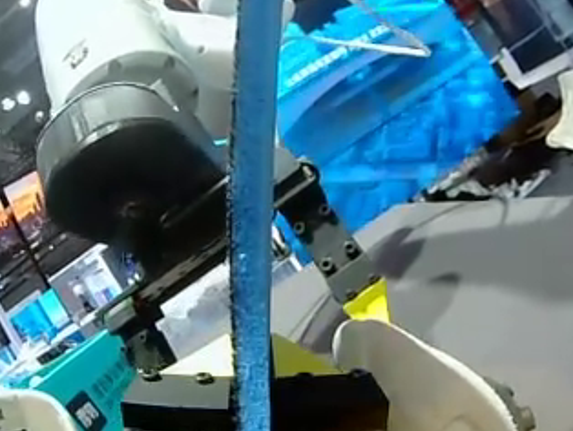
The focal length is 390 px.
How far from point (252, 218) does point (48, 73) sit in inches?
9.05

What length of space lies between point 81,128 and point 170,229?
0.070 metres

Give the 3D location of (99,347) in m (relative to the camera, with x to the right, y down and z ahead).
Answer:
(-0.285, 0.207, 0.521)

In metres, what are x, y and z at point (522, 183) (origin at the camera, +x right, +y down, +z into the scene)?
(1.737, -0.212, 2.452)

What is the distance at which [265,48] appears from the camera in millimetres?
63

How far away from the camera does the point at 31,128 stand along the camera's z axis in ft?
18.963

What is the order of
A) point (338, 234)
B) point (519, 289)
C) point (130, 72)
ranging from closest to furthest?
1. point (338, 234)
2. point (130, 72)
3. point (519, 289)

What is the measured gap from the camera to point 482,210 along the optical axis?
0.490 meters

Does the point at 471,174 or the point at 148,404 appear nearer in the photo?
the point at 148,404

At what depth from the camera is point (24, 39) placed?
163.48 inches

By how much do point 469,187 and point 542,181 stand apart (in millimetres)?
912

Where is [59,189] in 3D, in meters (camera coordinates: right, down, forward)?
(-0.084, -0.009, 0.126)

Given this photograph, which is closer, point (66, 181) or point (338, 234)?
point (66, 181)

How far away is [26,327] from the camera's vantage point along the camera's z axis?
496.8 cm

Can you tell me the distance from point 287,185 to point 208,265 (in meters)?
0.059

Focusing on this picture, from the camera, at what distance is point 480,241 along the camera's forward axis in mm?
409

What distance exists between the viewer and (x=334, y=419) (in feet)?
0.248

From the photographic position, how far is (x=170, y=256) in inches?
7.31

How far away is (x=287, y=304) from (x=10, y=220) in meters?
7.369

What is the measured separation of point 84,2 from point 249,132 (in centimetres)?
24.4

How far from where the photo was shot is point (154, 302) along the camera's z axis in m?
0.190

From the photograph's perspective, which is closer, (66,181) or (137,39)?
(66,181)

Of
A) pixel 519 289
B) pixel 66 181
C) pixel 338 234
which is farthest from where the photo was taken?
pixel 519 289
